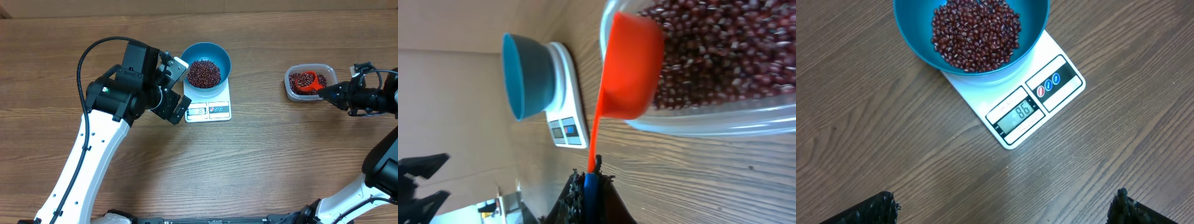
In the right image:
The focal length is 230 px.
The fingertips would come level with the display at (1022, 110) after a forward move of 8.7 inches.
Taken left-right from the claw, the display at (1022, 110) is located 0.9 inches right.
